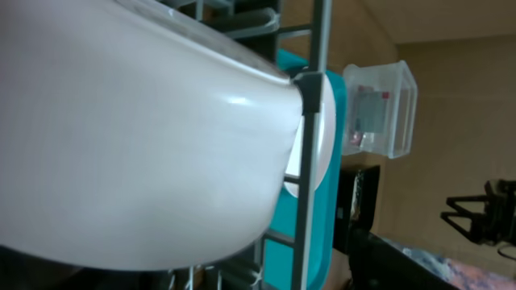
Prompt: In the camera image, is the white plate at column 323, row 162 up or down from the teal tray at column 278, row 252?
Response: Up

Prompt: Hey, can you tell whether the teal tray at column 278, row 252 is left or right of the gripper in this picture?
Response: Right

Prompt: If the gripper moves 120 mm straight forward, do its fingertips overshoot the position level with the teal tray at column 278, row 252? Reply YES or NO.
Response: NO

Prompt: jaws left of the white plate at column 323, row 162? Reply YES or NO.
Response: YES

